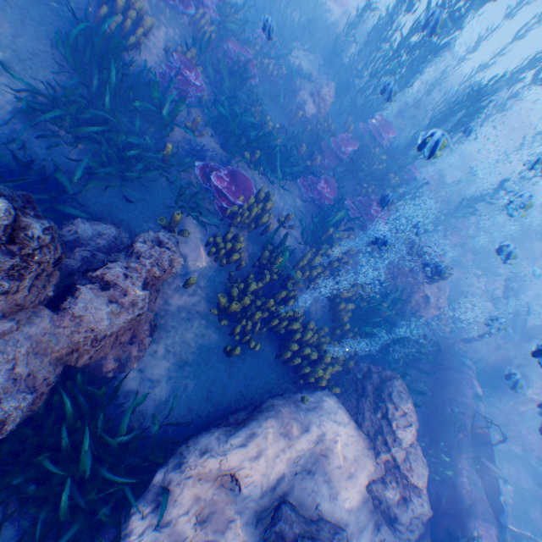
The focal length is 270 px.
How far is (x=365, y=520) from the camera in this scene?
5262 millimetres

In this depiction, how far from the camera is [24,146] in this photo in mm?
4703

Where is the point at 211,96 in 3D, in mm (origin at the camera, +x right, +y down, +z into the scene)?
(-1886, -5499, 8562)

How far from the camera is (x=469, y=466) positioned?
19.8 feet

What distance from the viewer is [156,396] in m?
4.58

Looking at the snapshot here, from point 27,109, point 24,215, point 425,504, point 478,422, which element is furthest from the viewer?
point 478,422

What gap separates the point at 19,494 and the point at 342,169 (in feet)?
35.0

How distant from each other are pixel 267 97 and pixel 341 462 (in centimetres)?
1177

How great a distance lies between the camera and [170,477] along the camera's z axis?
3.81 meters

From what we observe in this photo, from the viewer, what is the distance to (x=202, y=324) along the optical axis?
554cm

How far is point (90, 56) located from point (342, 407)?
30.3 feet

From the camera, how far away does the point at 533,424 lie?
12031mm

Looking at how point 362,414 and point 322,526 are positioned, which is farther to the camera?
point 362,414

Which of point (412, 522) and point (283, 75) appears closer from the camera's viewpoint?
point (412, 522)

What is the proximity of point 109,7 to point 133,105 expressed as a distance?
8.77 feet

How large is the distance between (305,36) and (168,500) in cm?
1885

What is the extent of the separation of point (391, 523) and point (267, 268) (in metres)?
5.85

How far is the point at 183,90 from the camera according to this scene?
7.47 metres

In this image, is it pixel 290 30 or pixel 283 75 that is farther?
pixel 290 30

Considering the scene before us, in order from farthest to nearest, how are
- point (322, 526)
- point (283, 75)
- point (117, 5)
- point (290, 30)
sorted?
point (290, 30) → point (283, 75) → point (117, 5) → point (322, 526)

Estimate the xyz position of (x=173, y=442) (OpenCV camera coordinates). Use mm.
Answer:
(-1545, 2709, 4281)

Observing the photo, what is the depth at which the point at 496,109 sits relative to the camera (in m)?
12.8

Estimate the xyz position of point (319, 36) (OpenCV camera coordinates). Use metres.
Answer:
(2.57, -12.37, 14.31)
